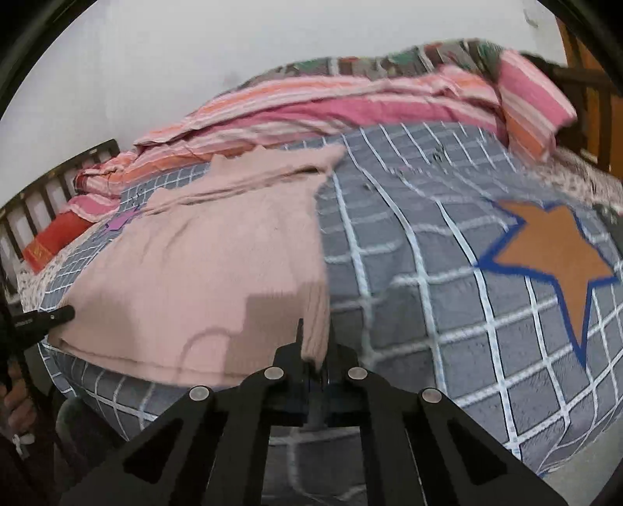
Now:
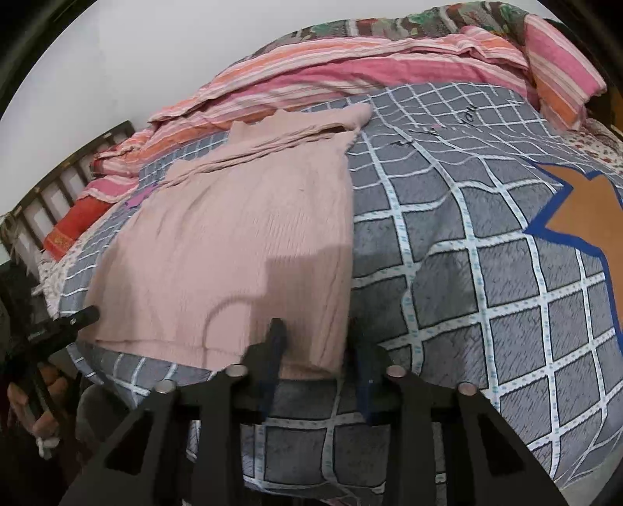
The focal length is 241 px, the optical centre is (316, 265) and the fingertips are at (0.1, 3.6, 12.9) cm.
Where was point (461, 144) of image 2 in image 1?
[424, 188]
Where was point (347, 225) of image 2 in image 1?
[314, 264]
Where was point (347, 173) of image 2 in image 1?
[316, 215]
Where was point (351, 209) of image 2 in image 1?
[317, 249]
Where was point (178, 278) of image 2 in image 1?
[159, 306]
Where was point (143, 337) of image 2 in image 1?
[124, 357]
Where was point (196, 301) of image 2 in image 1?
[176, 328]
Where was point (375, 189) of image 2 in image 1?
[338, 232]
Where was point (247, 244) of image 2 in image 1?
[226, 278]
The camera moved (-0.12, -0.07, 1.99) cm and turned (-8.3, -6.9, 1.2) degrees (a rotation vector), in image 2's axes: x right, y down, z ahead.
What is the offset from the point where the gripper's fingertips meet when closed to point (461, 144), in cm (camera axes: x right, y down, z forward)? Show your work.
In image 1: (424, 188)
Lens distortion: too large to triangulate
Estimated depth: about 18.0 cm
Right of the camera: about 14.0 cm
Down from the camera: about -11.7 cm
From the fingertips = (right, down, depth) - fingertips = (14.0, -11.7, 18.0) - (0.1, 3.6, 12.9) = (13.9, -15.3, 5.1) cm
Would closing now pinch that exact spot? no
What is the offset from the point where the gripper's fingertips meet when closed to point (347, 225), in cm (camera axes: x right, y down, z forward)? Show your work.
In image 1: (314, 264)
Lens distortion: small
With the camera's turn undone = (314, 264) rotated by (8.3, 6.9, -1.2) degrees = (343, 228)
Disparity in x = 343 - 347 = -4 px, too small to triangulate
Estimated depth: about 13.6 cm
Right of the camera = (x - centre x) * depth / focal length = (347 - 316) * 13.6 / 241 = 1.7 cm
Down from the camera = (y - centre y) * depth / focal length = (225 - 265) * 13.6 / 241 = -2.3 cm
From the fingertips = (right, down, depth) - fingertips = (1.7, -2.3, 13.6) - (0.1, 3.6, 12.9) = (1.6, -5.9, 0.7) cm
Would closing now pinch that exact spot? no
